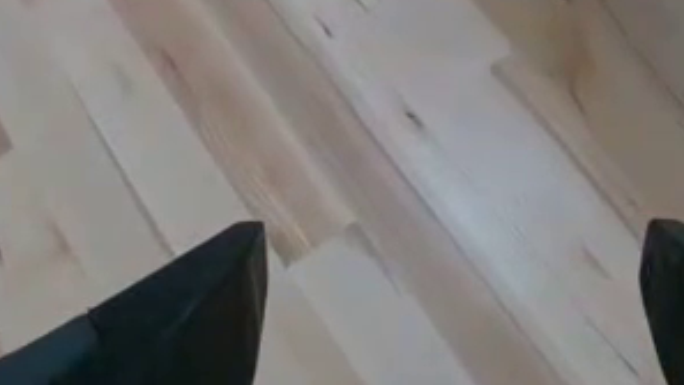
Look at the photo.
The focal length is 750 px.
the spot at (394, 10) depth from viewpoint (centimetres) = 43.0
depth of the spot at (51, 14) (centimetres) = 44.8
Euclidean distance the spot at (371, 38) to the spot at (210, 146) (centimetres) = 11.0
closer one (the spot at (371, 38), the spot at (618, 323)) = spot at (618, 323)
